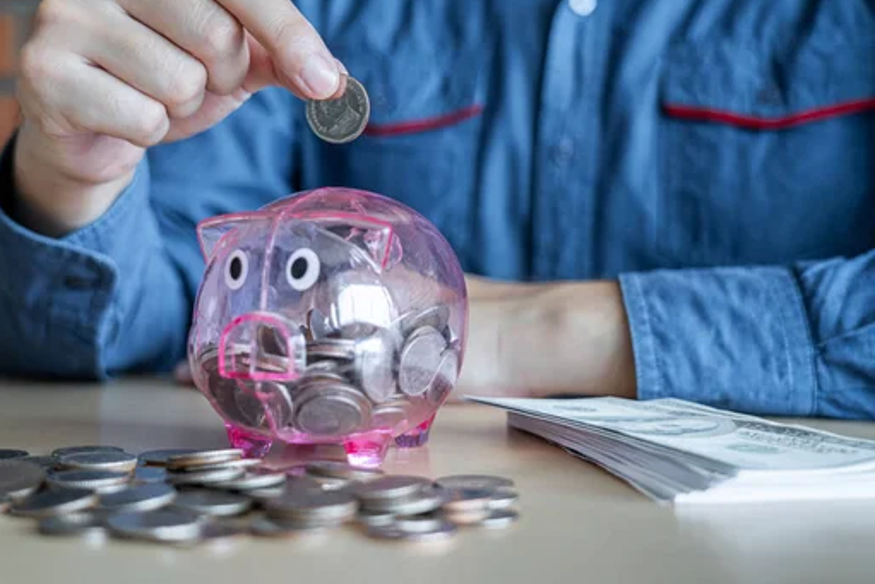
Operator: distance from camera to the pink transparent piggy bank seen at (329, 322)?
Robot: 47.7 centimeters
Operator: Which one's nearer, the shirt cuff seen at (71, 257) or the silver coin seen at (154, 526)?
Robot: the silver coin
Operator: the pink transparent piggy bank seen at (329, 322), width
Robot: 8.1 centimeters
Operator: How long is the silver coin seen at (154, 526)?
Robot: 2.4 centimeters
Operator: What's the depth to the shirt sleeve seen at (117, 252)?
Robot: 68.2 centimeters
Operator: Quick one: depth of the pile of coin seen at (214, 494)?
Robot: 44.1 centimeters
